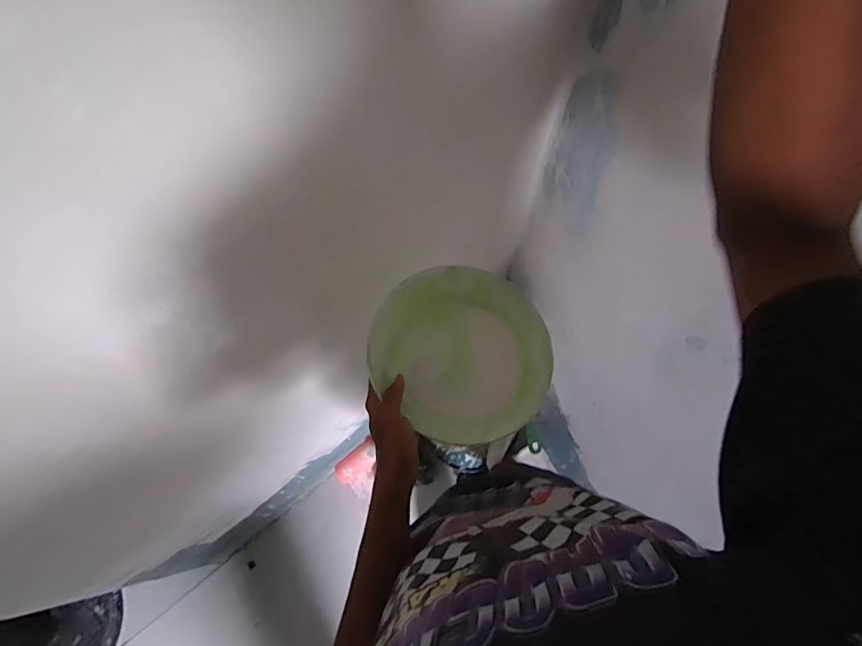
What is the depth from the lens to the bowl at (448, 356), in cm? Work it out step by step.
Edge pixels: (366, 356), (553, 356)
Physical span across the line of sight ≈ 22.7 cm
Span in the image = 553 - 366 = 187 px
Focal length ≈ 440 px
Distance from the camera = focal length · physical span / span in the image = 440 · 22.7 / 187 = 53.4 cm
